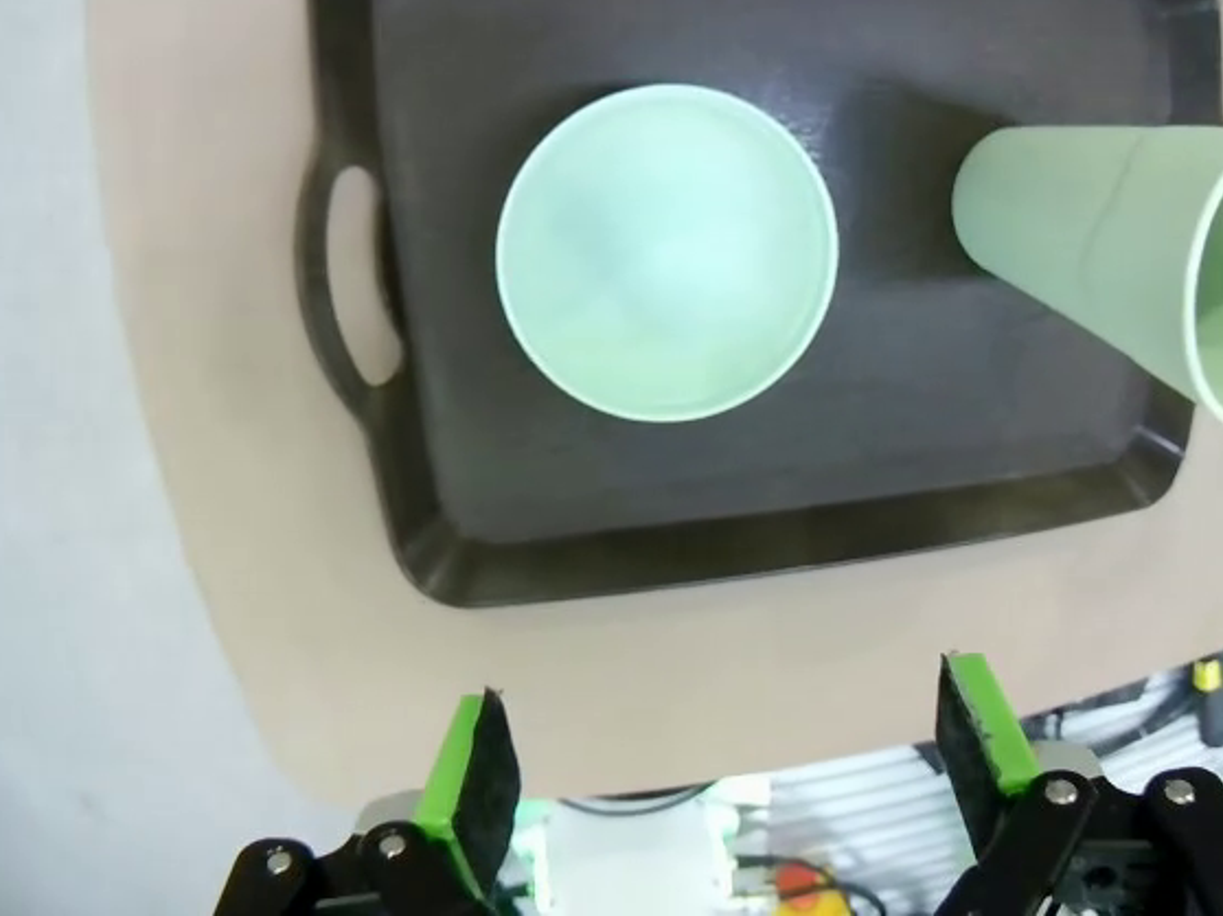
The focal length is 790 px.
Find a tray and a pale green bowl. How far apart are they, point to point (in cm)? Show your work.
Tray: at (897, 18), depth ≈ 30.6 cm
Pale green bowl: at (667, 224), depth ≈ 30.3 cm
Gap across the image ≈ 14.0 cm
Depth gap = 30.6 - 30.3 = 0.3 cm
Total distance = √(gap across the image² + depth gap²) = √(14.0² + 0.3²) = 14.0 cm
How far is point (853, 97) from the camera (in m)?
0.32
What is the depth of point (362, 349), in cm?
30.7
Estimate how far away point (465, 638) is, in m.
0.37
